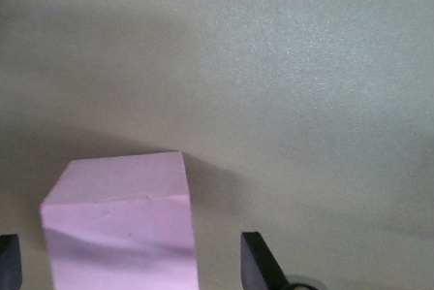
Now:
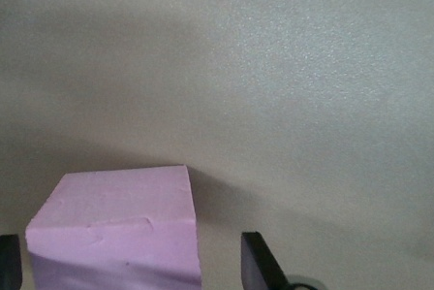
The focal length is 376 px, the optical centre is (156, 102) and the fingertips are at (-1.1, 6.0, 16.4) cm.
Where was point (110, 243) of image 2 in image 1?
[115, 217]
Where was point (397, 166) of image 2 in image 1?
[370, 149]
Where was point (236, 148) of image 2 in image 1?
[226, 135]
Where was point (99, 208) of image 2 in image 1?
[104, 187]
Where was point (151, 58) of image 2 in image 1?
[148, 54]
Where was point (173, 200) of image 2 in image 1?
[170, 180]
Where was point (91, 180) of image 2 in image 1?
[95, 165]
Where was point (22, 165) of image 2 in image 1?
[32, 153]
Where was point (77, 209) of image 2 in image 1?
[85, 189]
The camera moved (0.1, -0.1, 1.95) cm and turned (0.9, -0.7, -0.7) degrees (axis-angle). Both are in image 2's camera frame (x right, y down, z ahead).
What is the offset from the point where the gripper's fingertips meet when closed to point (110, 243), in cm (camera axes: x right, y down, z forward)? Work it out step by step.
Match in image 1: (115, 217)
Lens distortion: small
Corrected for the turn = (115, 217) rotated by (-0.9, 0.7, 0.7) degrees = (118, 223)
Shift in y = 223 - 243 = -20 px
Pixels from centre = 223 - 102 = 121 px
Depth = (focal length * move down - pixels from centre * move ahead) / shift = (376 * (-0.1) - 121 * 1.95) / (-20) = (-37.6 - 235.95) / (-20) = -273.55 / (-20) = 13.7 cm
Right of the camera = (x - centre x) * depth / focal length = (110 - 156) * 13.7 / 376 = -1.7 cm
Down from the camera = (y - centre y) * depth / focal length = (243 - 102) * 13.7 / 376 = 5.1 cm
From the fingertips = (right, down, depth) - fingertips = (-1.7, 5.1, 13.7) - (-1.1, 6.0, 16.4) = (-0.6, -0.9, -2.7) cm
Would closing now pinch that exact spot? maybe
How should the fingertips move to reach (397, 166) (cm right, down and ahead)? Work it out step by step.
Match in image 1: (370, 149)
Lens distortion: small
Corrected for the turn = (370, 149) rotated by (-0.9, 0.7, 0.7) degrees = (376, 158)
Shift in x = 376 - 397 = -21 px
Pixels from centre = 376 - 156 = 220 px
Depth = (focal length * move right - pixels from centre * move ahead) / shift = (376 * 0.1 - 220 * 1.95) / (-21) = (37.6 - 429) / (-21) = -391.4 / (-21) = 18.6 cm
Right of the camera ≈ 12.1 cm
Down from the camera ≈ 3.2 cm
From the fingertips = (right, down, depth) - fingertips = (12.1, 3.2, 18.6) - (-1.1, 6.0, 16.4) = (13.2, -2.8, 2.2) cm
Would closing now pinch that exact spot? no
